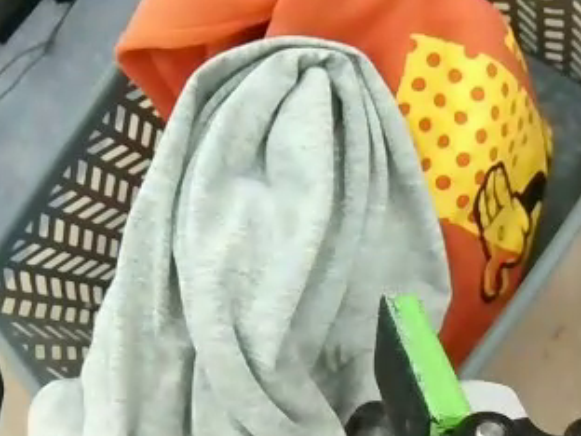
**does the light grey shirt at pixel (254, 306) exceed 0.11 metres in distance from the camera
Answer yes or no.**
Yes.

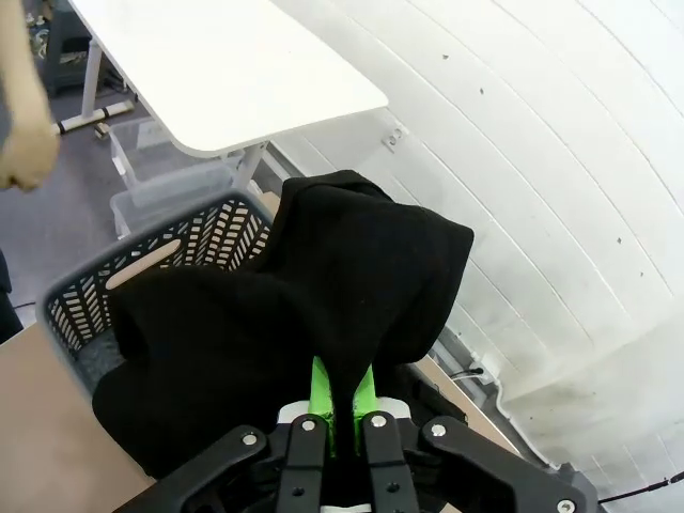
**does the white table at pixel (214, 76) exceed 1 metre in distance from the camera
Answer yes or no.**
No.

